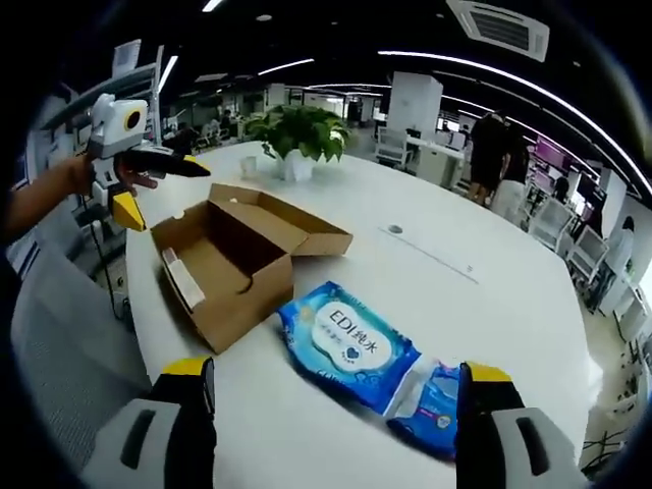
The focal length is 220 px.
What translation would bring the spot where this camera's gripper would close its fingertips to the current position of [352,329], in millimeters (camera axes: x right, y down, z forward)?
(11, 31, 139)

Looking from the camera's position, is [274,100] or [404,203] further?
[274,100]

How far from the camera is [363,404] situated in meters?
0.20

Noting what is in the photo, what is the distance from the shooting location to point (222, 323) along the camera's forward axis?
0.23 metres

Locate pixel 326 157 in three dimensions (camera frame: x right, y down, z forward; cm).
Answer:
(-3.4, -38.6, 72.5)

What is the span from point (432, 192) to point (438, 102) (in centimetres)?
543.2

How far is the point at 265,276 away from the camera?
0.26 metres

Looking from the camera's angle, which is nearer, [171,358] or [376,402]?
[376,402]

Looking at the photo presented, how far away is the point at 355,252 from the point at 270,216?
21.2cm

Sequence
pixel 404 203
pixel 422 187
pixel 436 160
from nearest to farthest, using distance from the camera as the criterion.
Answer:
1. pixel 404 203
2. pixel 422 187
3. pixel 436 160

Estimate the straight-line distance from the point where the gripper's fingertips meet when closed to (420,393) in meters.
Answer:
0.13

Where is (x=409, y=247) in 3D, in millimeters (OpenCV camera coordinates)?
(171, -36, 483)

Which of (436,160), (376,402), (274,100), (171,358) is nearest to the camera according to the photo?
(376,402)

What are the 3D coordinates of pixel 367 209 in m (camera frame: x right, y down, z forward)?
(0.092, -0.156, 0.615)

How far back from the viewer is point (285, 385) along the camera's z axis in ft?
0.75

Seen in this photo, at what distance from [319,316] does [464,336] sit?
24.1 cm

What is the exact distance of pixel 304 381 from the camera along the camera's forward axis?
0.775ft

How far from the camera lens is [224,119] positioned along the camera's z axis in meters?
4.51

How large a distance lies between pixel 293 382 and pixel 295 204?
19.26 inches

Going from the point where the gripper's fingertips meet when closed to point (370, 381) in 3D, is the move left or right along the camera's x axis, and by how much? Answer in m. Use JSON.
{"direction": "right", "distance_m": 0.028}

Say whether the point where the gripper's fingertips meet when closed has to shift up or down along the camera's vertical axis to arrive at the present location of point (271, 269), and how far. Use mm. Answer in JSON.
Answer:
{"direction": "up", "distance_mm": 46}

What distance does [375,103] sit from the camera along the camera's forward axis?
4.70 metres

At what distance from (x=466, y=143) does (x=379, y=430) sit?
5810 millimetres

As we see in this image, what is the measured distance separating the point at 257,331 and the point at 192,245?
0.29 meters

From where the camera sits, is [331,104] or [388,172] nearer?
[388,172]

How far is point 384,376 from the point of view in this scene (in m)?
0.22

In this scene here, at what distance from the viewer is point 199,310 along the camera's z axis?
19.7 cm
